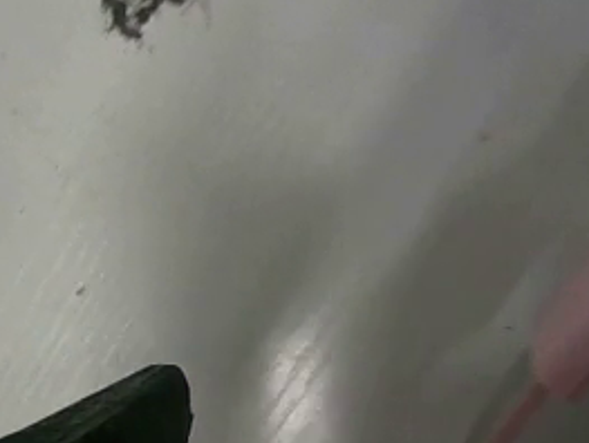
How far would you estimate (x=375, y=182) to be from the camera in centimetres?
15.8

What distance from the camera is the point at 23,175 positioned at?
169mm

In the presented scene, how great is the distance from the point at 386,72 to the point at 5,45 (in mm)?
67

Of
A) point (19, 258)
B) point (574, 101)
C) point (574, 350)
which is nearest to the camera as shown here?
point (574, 350)

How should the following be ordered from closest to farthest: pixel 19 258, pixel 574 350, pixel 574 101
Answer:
pixel 574 350 → pixel 574 101 → pixel 19 258

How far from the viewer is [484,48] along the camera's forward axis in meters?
0.153

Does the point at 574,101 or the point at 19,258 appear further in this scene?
the point at 19,258

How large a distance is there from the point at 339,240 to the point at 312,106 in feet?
0.079

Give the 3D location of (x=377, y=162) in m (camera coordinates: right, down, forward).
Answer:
(0.015, -0.010, 0.158)

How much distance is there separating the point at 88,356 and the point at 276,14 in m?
0.071

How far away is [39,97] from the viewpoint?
0.549 feet

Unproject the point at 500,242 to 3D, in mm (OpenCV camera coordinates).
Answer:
(37, 4, 155)

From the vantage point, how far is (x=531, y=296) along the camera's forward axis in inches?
6.12

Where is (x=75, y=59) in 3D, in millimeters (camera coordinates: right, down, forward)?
(-37, -28, 165)

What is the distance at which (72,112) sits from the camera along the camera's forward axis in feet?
0.546

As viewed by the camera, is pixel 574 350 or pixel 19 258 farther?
pixel 19 258

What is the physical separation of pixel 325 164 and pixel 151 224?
0.110 ft

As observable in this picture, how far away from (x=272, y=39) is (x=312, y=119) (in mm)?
15

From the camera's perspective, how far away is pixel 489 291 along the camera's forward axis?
6.17 inches

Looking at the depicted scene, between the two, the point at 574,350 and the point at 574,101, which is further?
the point at 574,101

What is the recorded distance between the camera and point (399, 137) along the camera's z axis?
157mm

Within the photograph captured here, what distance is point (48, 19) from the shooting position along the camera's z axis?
16.5cm
